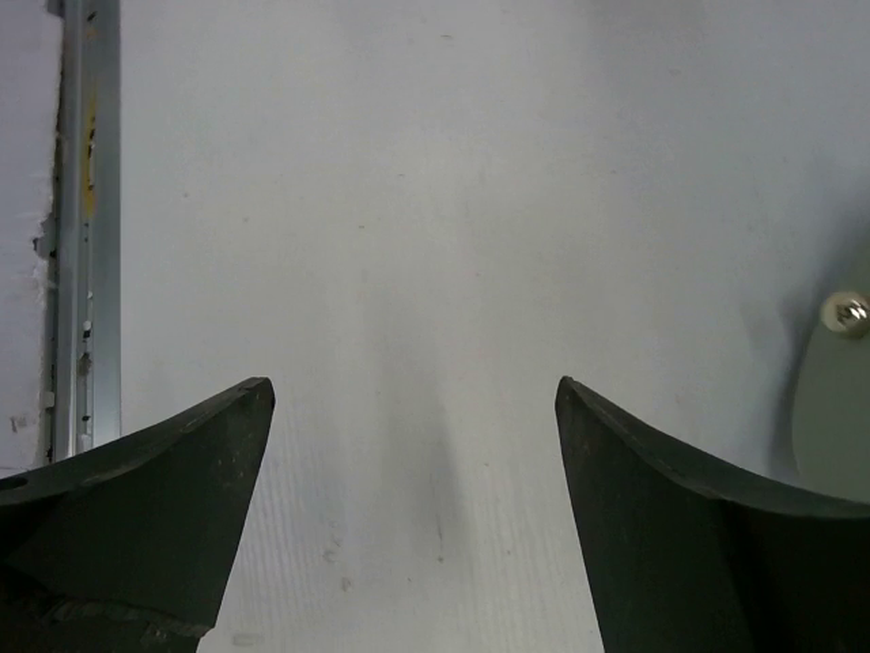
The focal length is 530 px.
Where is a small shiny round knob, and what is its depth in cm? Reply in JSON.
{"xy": [844, 309], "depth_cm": 25.4}
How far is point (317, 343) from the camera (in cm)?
29.0
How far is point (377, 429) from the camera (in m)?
0.281
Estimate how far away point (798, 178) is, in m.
0.338
